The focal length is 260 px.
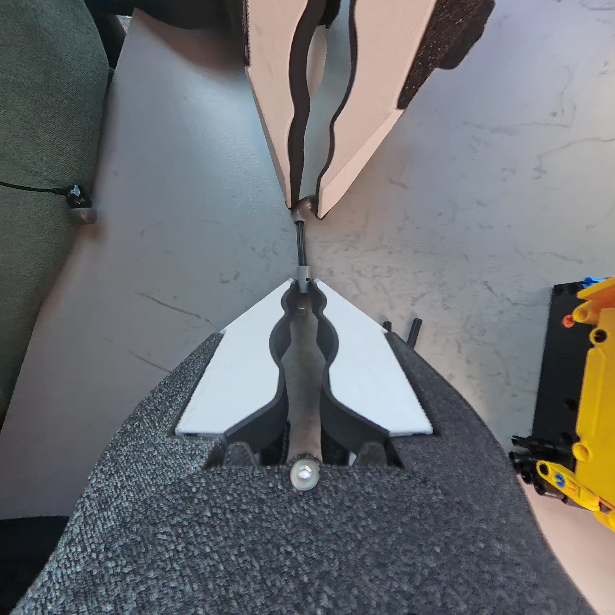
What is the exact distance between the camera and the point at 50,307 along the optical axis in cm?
16.8

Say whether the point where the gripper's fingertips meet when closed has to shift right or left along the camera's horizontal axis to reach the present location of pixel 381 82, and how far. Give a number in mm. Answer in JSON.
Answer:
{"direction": "right", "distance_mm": 27}

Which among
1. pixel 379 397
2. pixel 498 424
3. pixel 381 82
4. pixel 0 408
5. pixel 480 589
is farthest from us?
pixel 0 408

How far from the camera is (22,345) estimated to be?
165 millimetres

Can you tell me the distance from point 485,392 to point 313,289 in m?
0.113

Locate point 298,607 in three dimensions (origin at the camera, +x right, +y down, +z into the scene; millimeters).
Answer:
(-1, 43, 37)

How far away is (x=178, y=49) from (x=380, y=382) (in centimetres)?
23.8

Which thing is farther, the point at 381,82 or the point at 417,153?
the point at 417,153

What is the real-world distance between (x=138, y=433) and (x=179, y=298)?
113mm

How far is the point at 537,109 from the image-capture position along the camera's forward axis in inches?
5.89

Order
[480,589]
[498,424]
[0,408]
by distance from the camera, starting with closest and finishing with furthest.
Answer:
[480,589] → [498,424] → [0,408]

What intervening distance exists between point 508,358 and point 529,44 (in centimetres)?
18.4

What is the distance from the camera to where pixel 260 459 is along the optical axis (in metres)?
0.151

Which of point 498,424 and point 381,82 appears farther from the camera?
point 498,424

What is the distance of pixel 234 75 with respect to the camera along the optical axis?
166 millimetres

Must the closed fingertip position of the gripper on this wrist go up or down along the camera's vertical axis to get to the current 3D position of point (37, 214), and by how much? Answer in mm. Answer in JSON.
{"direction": "up", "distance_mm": 39}

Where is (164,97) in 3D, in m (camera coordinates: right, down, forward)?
(-0.093, -0.137, 0.169)

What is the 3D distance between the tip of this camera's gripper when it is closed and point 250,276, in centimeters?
3.6

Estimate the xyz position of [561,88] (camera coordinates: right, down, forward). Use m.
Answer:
(0.147, -0.126, 0.149)

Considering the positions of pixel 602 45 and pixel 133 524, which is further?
pixel 602 45

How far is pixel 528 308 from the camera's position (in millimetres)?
145

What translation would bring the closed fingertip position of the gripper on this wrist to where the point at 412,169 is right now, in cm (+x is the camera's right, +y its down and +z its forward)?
(6.2, -6.8, 0.1)

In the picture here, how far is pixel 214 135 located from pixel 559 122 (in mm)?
205

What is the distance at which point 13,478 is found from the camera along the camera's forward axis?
0.164 metres

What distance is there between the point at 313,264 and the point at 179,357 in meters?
0.101

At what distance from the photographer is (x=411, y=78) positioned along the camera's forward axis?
91 mm

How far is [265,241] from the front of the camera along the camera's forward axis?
0.522 feet
